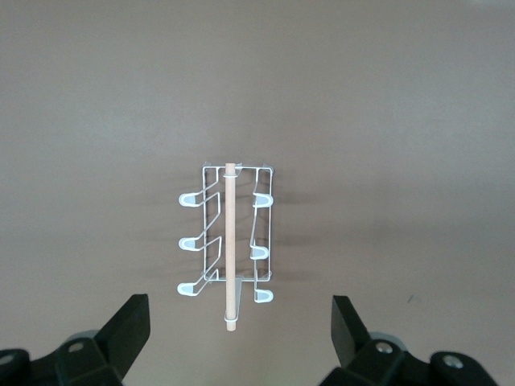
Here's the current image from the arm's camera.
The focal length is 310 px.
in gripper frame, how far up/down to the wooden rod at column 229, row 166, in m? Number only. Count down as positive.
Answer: -0.08
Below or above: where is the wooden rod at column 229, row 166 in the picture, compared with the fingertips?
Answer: above
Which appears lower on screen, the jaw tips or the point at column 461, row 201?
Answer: the jaw tips
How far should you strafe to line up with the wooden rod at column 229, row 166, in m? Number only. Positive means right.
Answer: -0.03
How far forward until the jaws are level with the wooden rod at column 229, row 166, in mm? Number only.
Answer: 275
